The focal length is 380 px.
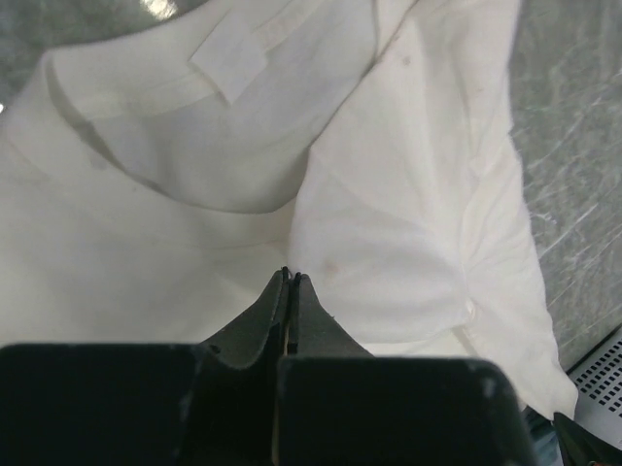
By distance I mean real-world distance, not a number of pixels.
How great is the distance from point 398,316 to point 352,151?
12.6cm

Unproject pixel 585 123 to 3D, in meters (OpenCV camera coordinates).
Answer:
(0.229, -0.093, 0.313)

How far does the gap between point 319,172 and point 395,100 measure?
0.057 metres

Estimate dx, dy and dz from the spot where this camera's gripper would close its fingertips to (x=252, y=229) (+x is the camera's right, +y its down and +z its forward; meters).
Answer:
(-0.025, -0.021, 0.058)

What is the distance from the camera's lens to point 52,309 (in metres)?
0.178

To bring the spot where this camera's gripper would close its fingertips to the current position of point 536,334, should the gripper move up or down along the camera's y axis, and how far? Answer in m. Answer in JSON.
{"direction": "down", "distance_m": 0.097}

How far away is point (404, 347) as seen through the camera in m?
0.326

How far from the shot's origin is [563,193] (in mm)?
349

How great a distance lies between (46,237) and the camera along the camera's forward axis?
0.164 meters

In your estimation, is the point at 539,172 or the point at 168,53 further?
the point at 539,172

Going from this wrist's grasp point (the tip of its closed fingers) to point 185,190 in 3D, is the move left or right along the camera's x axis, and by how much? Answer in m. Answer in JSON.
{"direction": "left", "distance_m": 0.054}

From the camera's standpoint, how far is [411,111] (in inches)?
8.50

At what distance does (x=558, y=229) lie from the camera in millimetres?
376

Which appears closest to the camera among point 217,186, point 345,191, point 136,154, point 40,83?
point 40,83

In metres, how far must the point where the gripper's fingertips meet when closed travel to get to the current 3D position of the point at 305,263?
0.080

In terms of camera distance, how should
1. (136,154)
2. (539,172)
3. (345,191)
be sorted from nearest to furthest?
(136,154) < (345,191) < (539,172)

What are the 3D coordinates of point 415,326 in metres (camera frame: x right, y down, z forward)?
(0.078, 0.068, 0.281)

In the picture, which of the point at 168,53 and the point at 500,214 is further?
the point at 500,214

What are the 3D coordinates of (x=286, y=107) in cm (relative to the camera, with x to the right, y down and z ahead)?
(-1.1, -6.2, 18.4)

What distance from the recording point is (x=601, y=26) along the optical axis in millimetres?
266

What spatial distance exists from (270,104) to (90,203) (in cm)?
9.3

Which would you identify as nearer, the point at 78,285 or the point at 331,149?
the point at 78,285

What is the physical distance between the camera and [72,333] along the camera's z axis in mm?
188

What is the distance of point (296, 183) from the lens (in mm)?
207

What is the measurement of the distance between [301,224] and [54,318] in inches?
5.19

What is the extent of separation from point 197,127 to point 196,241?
5.9cm

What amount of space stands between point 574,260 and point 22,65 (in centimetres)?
50.8
